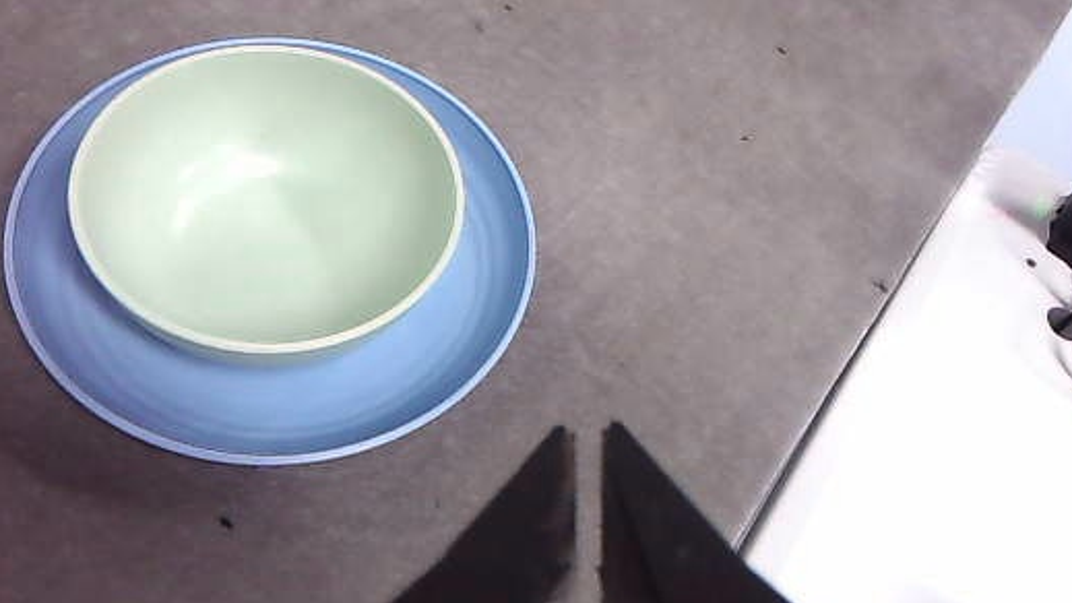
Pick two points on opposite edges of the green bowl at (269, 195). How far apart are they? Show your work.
Actual size ≈ 14.1 cm
Edges: (69, 201), (463, 201)
Apparent size = 463 - 69 = 394 px
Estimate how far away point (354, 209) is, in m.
0.408
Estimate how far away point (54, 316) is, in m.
0.355
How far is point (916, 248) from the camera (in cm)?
50.1
